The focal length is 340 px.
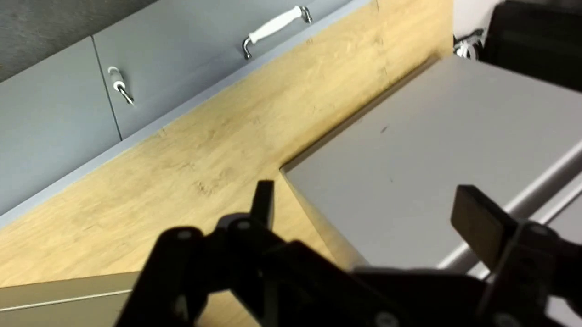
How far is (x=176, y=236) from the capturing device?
10.6 centimetres

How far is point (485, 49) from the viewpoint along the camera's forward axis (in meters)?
0.779

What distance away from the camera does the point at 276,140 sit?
569 mm

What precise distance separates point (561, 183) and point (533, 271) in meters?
0.414

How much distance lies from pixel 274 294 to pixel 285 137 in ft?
1.596

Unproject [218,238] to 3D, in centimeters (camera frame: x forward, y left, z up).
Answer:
(11.6, 2.5, -2.6)

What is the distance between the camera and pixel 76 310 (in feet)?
1.578

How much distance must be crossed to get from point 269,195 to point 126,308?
0.237ft

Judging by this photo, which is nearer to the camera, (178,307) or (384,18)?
(178,307)

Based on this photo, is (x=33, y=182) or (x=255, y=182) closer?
(x=33, y=182)

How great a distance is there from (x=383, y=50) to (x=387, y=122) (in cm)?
13.4

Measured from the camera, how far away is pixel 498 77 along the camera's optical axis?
1.757 feet

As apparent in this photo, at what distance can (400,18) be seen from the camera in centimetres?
58.1

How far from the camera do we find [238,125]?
20.41 inches

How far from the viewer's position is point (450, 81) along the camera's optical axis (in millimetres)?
573

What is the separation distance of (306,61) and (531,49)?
1.761ft

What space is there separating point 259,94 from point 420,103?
271mm

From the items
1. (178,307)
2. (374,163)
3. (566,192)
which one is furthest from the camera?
(374,163)

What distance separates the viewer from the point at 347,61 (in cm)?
56.7

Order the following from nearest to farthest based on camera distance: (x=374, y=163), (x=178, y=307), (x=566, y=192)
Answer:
(x=178, y=307), (x=566, y=192), (x=374, y=163)

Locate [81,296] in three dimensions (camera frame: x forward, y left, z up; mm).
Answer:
(501, 309, -197)

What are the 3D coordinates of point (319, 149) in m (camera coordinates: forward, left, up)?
(0.584, -0.050, 0.024)
